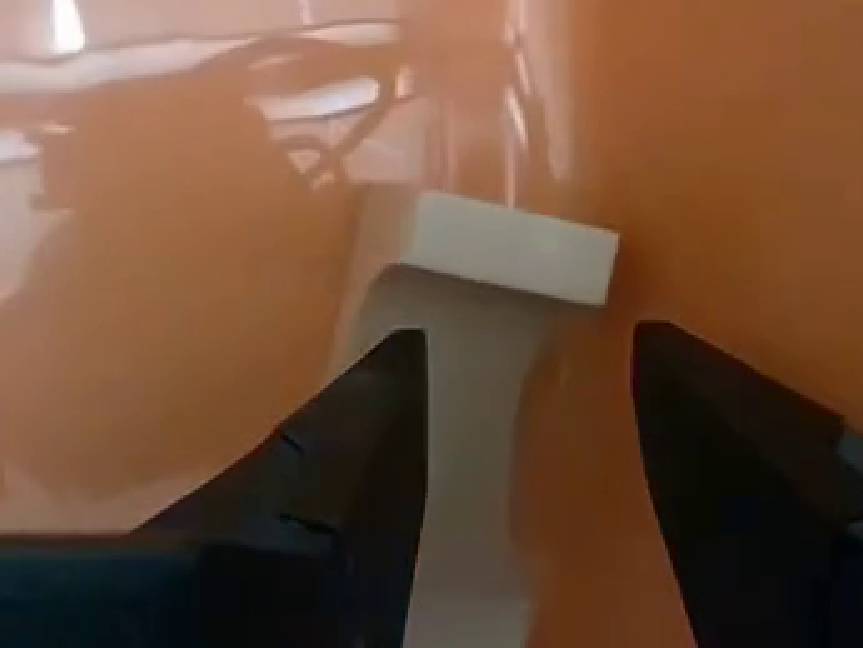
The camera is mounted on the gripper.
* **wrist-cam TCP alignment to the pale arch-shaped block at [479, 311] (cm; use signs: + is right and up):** (-0.6, 0.5)
